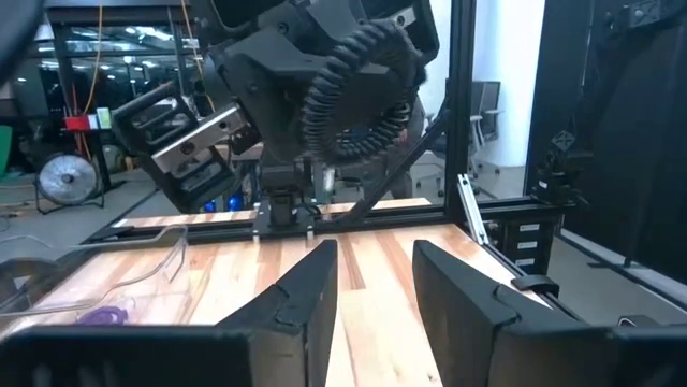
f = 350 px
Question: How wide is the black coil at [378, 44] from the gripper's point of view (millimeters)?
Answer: 37 millimetres

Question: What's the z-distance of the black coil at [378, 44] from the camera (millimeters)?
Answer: 109 millimetres

